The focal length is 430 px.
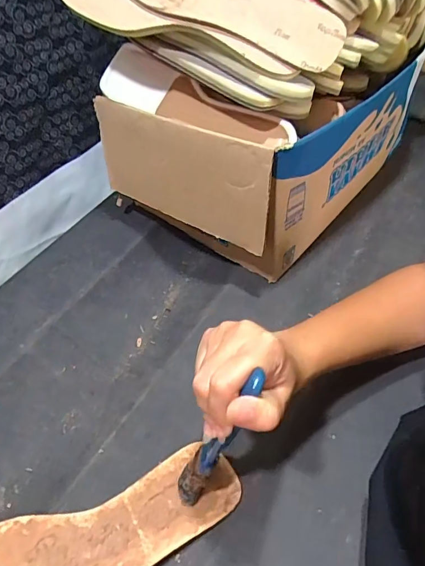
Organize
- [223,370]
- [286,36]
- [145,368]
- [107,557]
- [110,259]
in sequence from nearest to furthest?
[223,370], [107,557], [286,36], [145,368], [110,259]

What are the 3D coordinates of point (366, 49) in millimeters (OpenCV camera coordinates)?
(153, -234, 423)

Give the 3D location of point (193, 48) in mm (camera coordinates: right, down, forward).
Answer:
(-19, -223, 394)

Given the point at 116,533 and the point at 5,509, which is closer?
the point at 116,533

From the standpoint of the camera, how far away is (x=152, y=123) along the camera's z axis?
42.2 centimetres

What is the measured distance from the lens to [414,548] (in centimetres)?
23.9

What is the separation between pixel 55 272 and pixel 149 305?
0.123m

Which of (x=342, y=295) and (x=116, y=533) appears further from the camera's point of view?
(x=342, y=295)

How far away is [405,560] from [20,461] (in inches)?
13.14

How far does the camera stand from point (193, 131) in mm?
395

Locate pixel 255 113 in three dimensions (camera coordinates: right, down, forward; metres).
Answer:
(0.042, -0.166, 0.412)

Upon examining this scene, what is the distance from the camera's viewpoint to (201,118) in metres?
0.439

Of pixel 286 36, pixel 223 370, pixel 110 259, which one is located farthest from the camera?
pixel 110 259

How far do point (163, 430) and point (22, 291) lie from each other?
244 mm

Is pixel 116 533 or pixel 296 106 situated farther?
pixel 296 106

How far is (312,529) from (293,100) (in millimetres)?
350

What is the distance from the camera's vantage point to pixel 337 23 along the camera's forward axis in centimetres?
36.5

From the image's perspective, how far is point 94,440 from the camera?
0.407 metres

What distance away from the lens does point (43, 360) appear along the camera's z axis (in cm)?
45.5

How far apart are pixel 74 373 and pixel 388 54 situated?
0.479 metres

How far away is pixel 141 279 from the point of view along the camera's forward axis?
0.535 metres

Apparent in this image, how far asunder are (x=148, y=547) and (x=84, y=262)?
33.0 cm

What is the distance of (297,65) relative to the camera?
1.171 ft
